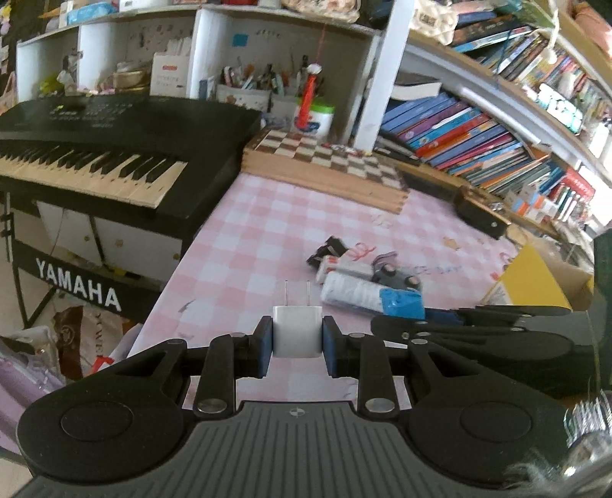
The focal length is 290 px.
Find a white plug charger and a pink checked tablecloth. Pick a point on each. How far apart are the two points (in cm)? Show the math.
White plug charger: at (297, 331), depth ~ 12.5 cm
Pink checked tablecloth: at (268, 238), depth ~ 35.2 cm
Offset across the image ~ 6.5 cm
Depth offset = 35.2 - 12.5 = 22.7 cm
Total distance = sqrt(offset across the image**2 + depth offset**2) = sqrt(6.5**2 + 22.7**2) = 23.6 cm
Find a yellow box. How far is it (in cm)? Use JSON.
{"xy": [532, 276], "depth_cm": 25.6}
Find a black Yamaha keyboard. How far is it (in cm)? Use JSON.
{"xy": [96, 153], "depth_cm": 40.0}
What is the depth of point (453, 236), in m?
0.47
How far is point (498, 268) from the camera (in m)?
0.43
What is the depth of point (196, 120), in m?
0.48
